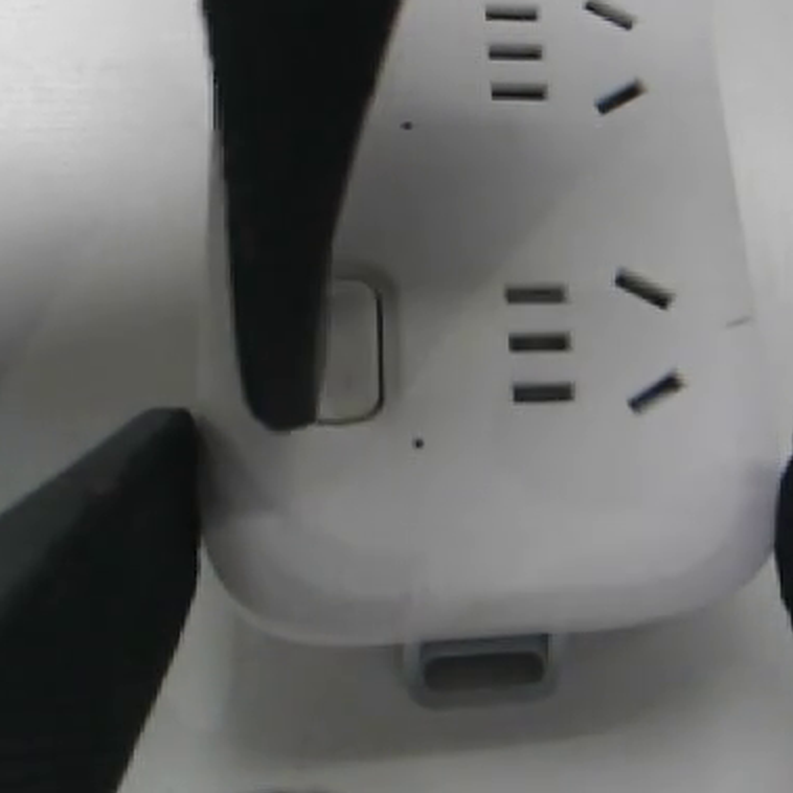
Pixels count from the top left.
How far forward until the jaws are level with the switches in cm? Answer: ~1.1 cm
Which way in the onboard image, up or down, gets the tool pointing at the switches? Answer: up
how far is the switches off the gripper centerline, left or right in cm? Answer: left 1.8 cm
